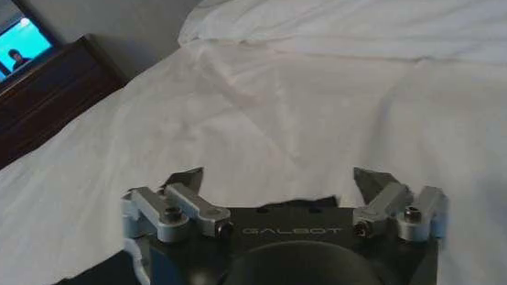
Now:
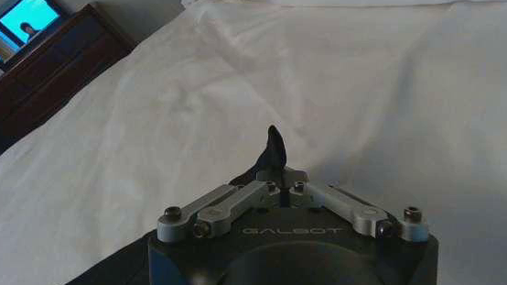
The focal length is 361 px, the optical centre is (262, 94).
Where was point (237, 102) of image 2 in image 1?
[238, 134]
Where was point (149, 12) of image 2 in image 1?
[141, 47]
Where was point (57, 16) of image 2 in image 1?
[49, 45]
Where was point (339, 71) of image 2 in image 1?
[329, 110]
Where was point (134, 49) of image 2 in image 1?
[130, 82]
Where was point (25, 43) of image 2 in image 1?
[12, 71]
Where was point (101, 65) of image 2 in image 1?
[90, 96]
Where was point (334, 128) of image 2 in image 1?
[324, 157]
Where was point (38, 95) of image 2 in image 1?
[23, 123]
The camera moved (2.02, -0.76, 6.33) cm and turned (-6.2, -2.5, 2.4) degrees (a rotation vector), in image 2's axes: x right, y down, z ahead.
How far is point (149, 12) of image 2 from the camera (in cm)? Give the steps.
Same point in image 1: (141, 47)
Lens distortion: small
With the camera's turn undone = (141, 47) rotated by (6.2, 2.5, -2.4) degrees = (153, 12)
Shift in x = 153 - 149 = 4 px, too small to triangulate
Depth by eye ≈ 322.5 cm
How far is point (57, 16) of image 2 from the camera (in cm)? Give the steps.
Same point in image 1: (49, 45)
Lens distortion: small
With the camera's turn undone = (49, 45) rotated by (6.2, 2.5, -2.4) degrees = (63, 15)
Shift in x = 63 - 57 = 6 px, too small to triangulate
Depth by eye ≈ 296.3 cm
